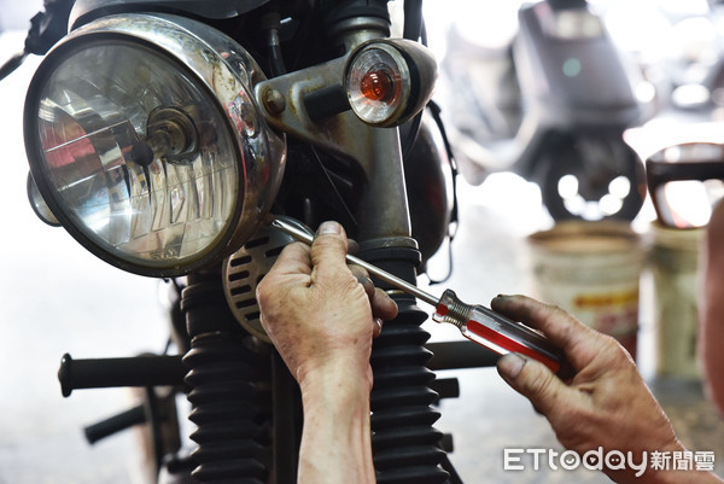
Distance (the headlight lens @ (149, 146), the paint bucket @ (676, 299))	182.8 cm
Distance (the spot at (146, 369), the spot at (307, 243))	25.1 cm
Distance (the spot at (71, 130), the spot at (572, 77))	258.7 cm
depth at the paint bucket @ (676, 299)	259.2 cm
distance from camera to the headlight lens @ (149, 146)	95.6 cm
